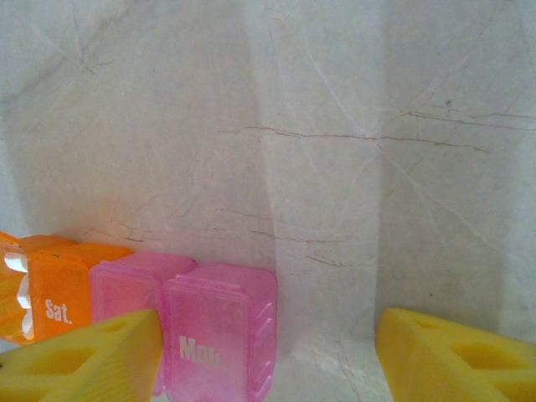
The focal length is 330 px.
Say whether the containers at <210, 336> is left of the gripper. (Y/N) Y.
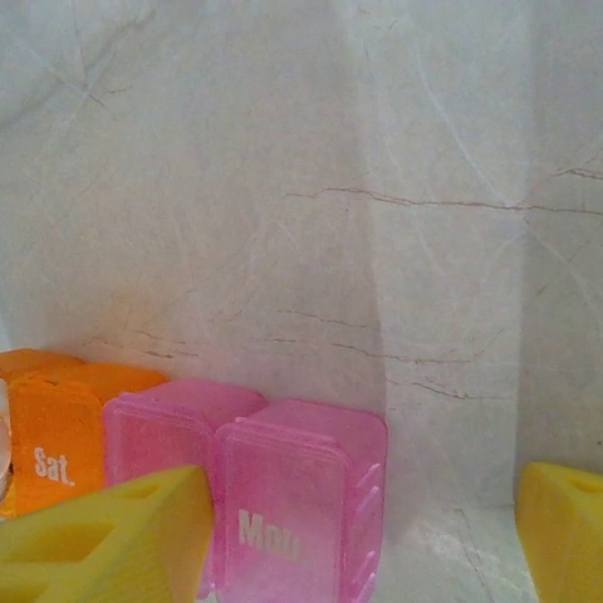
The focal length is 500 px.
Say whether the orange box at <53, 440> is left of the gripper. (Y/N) Y.
